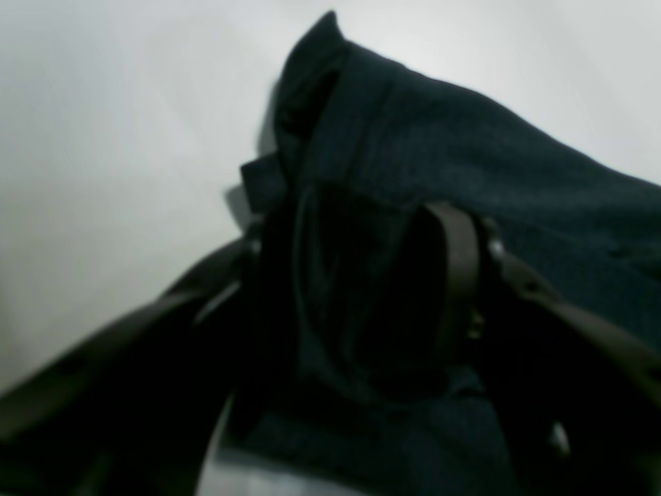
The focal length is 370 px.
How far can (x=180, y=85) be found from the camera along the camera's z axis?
11.6cm

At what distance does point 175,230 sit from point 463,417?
99 millimetres

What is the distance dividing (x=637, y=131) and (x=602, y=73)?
29mm

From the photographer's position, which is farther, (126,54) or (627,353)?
(126,54)

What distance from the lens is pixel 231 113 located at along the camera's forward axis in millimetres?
117

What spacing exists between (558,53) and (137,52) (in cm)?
15.3

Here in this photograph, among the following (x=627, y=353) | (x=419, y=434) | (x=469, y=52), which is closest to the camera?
(x=627, y=353)

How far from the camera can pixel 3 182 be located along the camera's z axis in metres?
0.105

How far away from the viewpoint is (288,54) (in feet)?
0.398

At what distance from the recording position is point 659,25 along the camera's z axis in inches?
6.05

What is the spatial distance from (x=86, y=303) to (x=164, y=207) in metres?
0.033

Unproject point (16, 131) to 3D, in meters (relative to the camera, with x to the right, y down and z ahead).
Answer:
(-0.083, -0.031, 0.106)

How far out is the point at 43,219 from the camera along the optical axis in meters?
0.106

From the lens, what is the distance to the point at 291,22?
12.5cm

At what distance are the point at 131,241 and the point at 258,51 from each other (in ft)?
0.230

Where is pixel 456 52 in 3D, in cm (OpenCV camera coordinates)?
(4.7, -7.2, 13.4)

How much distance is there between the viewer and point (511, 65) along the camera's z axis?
0.453ft

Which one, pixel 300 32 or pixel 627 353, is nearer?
pixel 627 353

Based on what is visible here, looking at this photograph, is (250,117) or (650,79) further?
(650,79)

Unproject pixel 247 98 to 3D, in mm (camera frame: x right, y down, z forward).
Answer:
(-25, -46, 118)

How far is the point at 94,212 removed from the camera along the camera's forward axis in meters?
0.108

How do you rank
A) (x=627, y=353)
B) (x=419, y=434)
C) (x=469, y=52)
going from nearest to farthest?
(x=627, y=353), (x=419, y=434), (x=469, y=52)

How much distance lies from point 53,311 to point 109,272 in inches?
0.65
